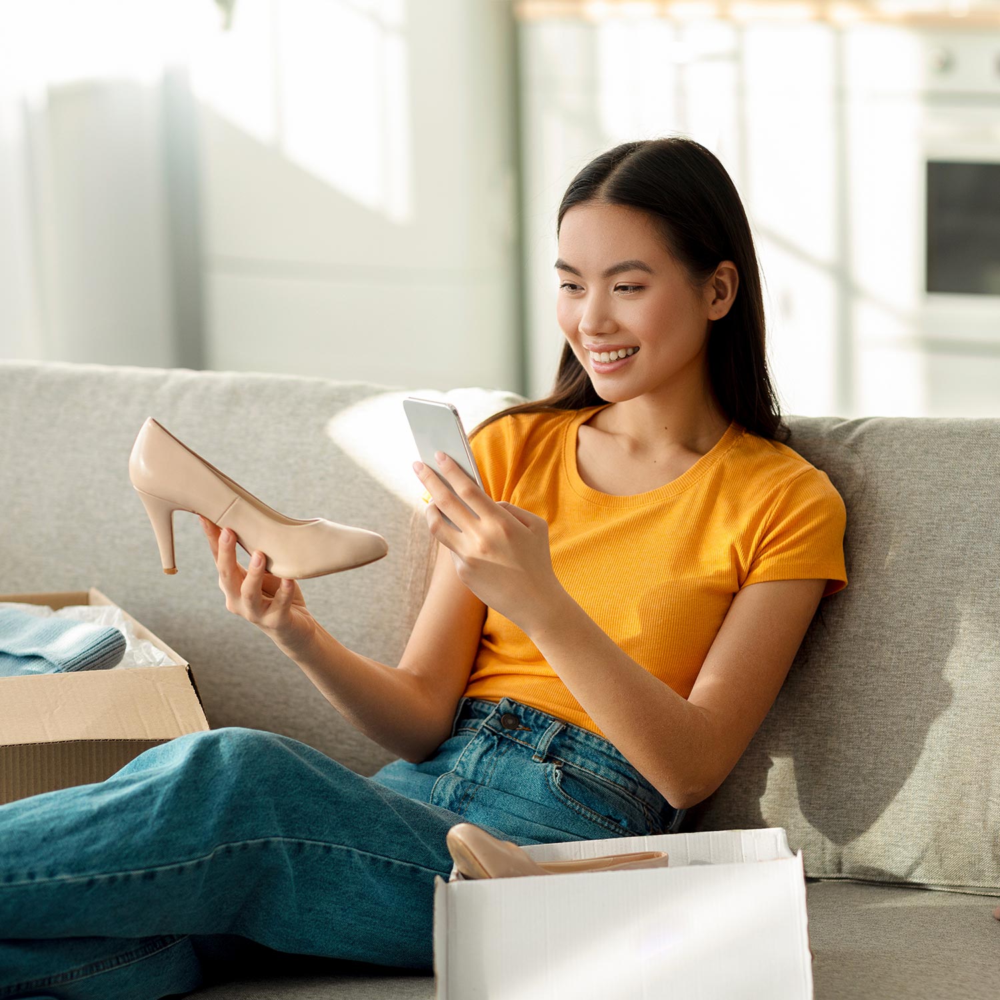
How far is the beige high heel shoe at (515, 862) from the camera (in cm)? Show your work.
Opposite edges: (447, 834), (666, 866)
Real size across the view: about 17.7 cm
Size in the image = sqrt((666 - 447)^2 + (866 - 834)^2) = 221 px
Focal length: about 3240 px
Distance = focal length * real size / size in the image = 3240 * 17.7 / 221 = 259.5 cm
